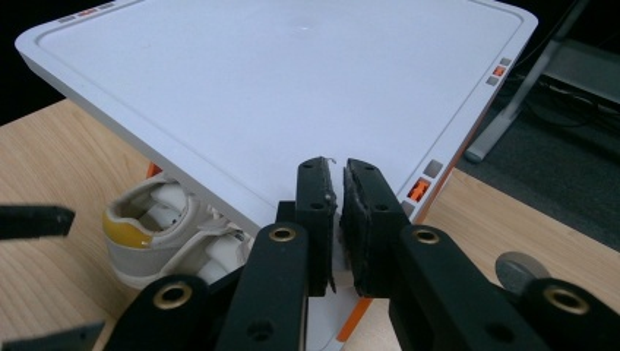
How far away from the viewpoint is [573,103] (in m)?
1.531

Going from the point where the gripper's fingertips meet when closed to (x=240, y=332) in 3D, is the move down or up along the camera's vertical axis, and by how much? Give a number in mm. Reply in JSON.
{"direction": "down", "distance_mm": 17}

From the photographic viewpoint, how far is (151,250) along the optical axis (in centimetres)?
21.1

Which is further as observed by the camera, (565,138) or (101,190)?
(565,138)

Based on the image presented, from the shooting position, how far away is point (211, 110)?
150 mm

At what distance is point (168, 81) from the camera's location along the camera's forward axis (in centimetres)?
16.4

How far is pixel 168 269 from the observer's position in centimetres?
21.9

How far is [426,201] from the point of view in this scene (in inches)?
4.88

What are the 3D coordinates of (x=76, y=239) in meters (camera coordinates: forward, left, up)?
(0.284, 0.210, -0.058)

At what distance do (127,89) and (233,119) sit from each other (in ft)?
0.194

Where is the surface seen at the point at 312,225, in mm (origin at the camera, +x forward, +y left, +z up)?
(77, -1, -12)

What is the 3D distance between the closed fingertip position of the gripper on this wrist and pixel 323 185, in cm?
2.5

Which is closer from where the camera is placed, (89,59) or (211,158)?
(211,158)

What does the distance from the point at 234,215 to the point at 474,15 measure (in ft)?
0.754

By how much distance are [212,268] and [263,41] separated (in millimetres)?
161

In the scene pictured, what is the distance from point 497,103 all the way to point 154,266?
1695 mm

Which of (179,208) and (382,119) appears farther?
(179,208)

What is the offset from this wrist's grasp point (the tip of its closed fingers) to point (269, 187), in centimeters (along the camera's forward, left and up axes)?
(0.8, 2.4, 0.2)

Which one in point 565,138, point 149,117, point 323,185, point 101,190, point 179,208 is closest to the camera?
point 323,185

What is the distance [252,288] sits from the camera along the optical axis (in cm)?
5.5

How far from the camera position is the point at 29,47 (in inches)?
6.86

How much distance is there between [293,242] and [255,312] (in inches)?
0.77

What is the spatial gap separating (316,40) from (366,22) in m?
0.044

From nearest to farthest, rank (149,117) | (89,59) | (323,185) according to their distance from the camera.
(323,185) → (149,117) → (89,59)

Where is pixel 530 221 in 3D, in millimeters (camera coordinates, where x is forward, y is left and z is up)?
(319, -223, -47)

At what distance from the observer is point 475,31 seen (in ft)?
0.703

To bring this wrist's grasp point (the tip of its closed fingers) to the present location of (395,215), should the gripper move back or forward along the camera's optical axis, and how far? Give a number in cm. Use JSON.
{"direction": "back", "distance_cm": 3.8}
